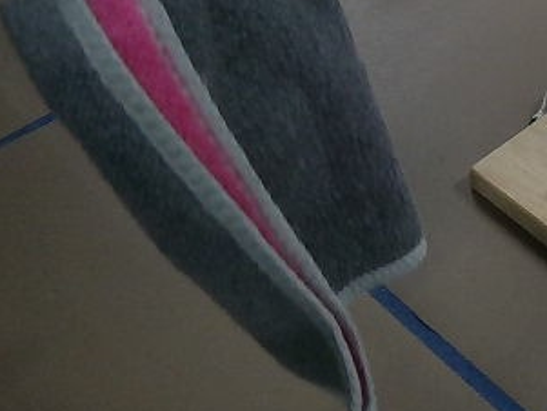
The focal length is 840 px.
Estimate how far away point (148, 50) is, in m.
0.233
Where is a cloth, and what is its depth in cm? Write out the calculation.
Position in the image: (206, 77)
Edge pixels: (146, 230), (372, 100)
Size in the image = √((372 - 146)² + (230 - 100)²) = 261 px
Real size ≈ 8.3 cm
Depth = focal length · real size / size in the image = 840 · 8.3 / 261 = 26.7 cm
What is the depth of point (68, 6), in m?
0.229
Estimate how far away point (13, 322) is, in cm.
47.2
